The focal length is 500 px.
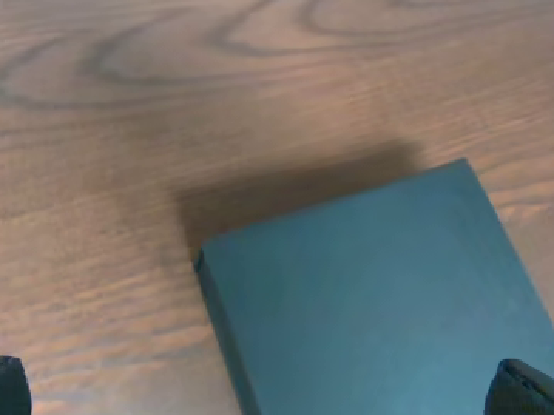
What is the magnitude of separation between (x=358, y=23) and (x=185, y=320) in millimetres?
327

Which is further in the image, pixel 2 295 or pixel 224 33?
pixel 224 33

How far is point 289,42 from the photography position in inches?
18.54

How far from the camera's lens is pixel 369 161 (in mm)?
449

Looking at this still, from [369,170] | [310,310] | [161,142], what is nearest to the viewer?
[310,310]

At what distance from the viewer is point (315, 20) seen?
48.5 centimetres

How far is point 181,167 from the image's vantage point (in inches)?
16.13

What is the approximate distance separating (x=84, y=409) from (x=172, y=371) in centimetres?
6.5

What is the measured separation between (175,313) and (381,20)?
1.135 feet

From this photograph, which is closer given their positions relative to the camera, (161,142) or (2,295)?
(2,295)

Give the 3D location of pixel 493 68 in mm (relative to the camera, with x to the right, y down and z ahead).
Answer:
(217, -140, 514)

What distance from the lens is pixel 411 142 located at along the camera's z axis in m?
0.465

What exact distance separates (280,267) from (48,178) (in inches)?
7.98

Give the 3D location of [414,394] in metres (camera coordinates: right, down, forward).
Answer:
(0.083, 0.113, 0.306)

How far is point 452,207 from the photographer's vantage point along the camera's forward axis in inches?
13.81

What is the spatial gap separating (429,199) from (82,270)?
25.6cm

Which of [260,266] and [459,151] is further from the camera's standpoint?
[459,151]

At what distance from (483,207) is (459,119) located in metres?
0.156

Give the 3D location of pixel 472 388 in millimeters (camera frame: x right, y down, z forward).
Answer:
(121, 112, 314)

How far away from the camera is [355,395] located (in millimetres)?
299

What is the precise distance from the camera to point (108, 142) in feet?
1.322

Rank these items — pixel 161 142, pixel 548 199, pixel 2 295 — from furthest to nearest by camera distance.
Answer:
pixel 548 199 > pixel 161 142 > pixel 2 295

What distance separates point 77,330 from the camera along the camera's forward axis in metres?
0.354
